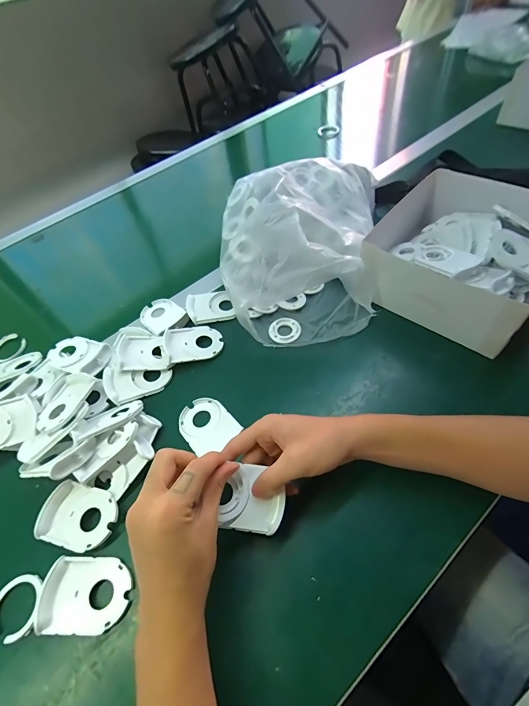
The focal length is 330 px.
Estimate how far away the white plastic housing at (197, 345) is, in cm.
46.1
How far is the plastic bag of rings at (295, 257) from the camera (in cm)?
48.6
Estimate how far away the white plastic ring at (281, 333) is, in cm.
46.4
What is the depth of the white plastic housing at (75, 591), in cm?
30.9
